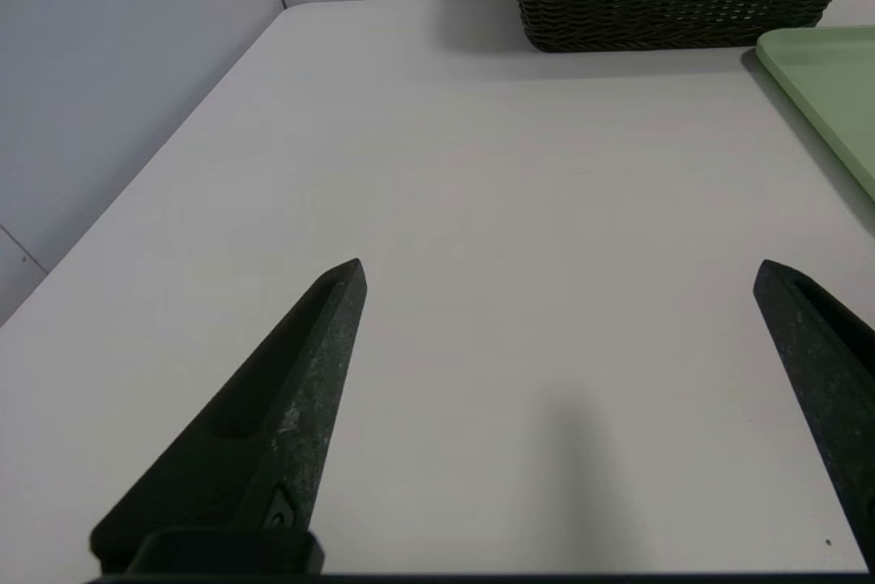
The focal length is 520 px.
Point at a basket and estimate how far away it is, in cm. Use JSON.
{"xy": [570, 25], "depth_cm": 40.5}
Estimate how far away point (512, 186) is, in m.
0.301
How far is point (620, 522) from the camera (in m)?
0.170
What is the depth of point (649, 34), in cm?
41.2
